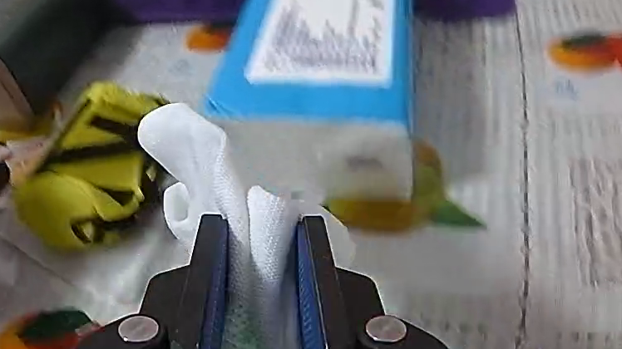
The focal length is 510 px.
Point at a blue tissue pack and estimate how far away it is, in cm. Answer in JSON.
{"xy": [308, 95], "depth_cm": 21.5}
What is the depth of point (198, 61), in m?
0.347
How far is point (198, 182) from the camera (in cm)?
14.1
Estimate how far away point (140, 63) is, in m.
0.363
